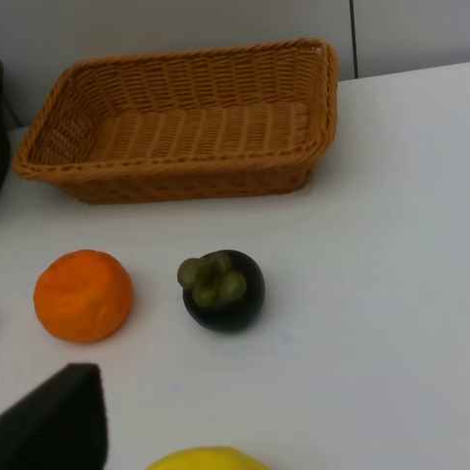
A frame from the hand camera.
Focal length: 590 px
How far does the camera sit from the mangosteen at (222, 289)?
approx. 42.1 centimeters
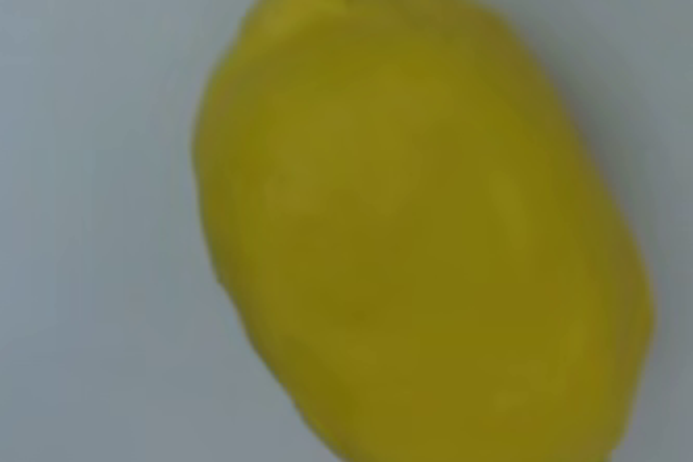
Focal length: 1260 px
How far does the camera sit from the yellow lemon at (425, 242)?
approx. 18.1 centimeters
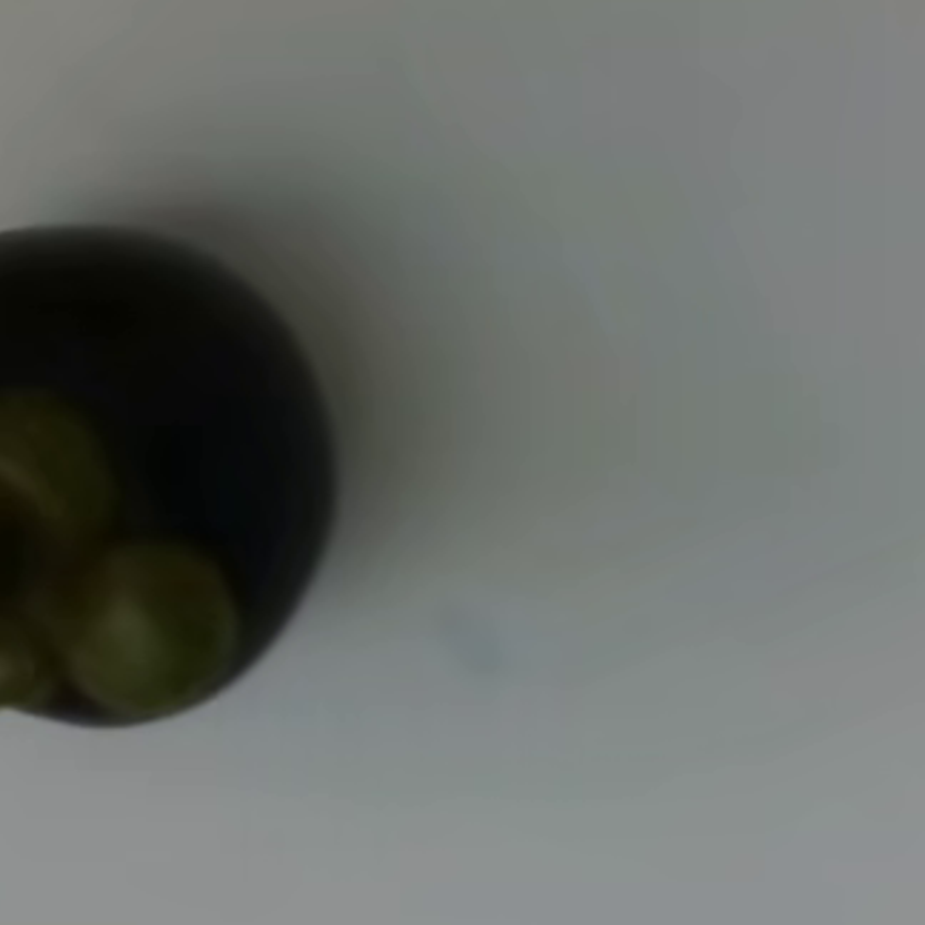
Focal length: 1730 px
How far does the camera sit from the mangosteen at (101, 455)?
approx. 19.8 centimeters
